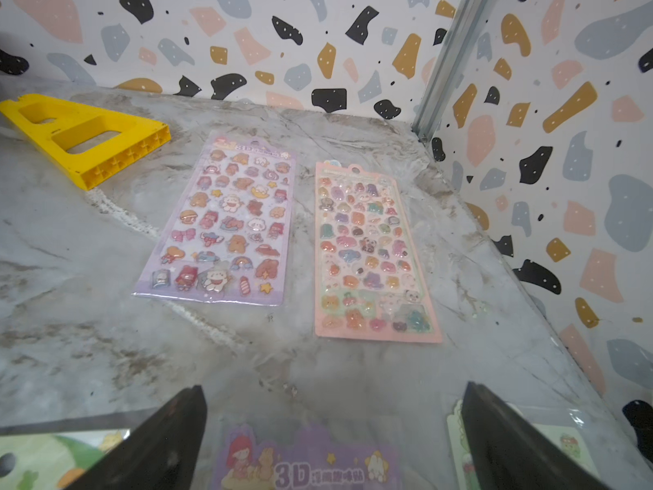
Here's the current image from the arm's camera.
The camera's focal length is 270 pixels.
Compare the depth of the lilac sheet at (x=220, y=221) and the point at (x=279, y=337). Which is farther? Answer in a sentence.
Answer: Seen from the camera, of the lilac sheet at (x=220, y=221) and the point at (x=279, y=337) the further one is the lilac sheet at (x=220, y=221).
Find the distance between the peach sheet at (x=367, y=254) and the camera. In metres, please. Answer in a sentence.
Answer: The peach sheet at (x=367, y=254) lies at roughly 0.239 m from the camera.
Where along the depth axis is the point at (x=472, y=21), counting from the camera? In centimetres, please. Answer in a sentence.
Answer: The point at (x=472, y=21) sits 36.9 cm from the camera.
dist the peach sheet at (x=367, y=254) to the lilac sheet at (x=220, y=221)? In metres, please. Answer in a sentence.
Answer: The distance from the peach sheet at (x=367, y=254) to the lilac sheet at (x=220, y=221) is 0.128 m.
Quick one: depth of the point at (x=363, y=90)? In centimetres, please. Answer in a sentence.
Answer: The estimated depth of the point at (x=363, y=90) from the camera is 42.5 cm.
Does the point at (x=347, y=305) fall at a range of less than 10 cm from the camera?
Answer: no
